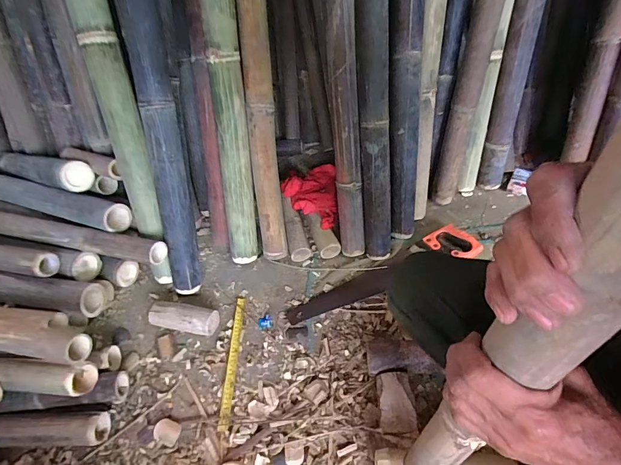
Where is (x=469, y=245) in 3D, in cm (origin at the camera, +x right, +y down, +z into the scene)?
(39.5, 3.2, 89.1)

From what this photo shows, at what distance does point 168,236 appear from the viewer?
0.846m

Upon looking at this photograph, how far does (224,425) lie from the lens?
0.720m

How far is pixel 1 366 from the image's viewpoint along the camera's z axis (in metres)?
0.710

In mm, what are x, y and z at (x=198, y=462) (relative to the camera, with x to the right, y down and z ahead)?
(-205, 424, 682)

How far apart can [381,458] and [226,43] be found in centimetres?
81.2

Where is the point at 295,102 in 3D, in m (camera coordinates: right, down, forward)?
(-0.046, -0.430, 1.207)

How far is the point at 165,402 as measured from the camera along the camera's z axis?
30.30 inches

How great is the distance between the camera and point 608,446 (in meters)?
0.254

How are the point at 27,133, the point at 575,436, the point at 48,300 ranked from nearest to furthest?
the point at 575,436 → the point at 48,300 → the point at 27,133

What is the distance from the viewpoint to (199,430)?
720 mm

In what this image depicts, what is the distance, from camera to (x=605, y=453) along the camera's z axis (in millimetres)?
253

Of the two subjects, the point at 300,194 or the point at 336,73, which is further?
the point at 300,194

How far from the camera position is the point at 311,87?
1.173 m

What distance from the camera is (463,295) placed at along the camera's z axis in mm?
426

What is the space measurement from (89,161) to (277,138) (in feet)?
1.807

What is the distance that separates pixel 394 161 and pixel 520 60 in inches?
14.92

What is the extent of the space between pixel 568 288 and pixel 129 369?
881 mm

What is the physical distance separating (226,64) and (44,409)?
78.0 cm

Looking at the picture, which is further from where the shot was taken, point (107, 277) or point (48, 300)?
point (107, 277)

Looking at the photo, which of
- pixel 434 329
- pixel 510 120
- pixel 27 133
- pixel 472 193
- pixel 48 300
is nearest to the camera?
pixel 434 329

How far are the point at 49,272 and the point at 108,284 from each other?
12.3cm

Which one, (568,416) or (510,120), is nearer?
(568,416)
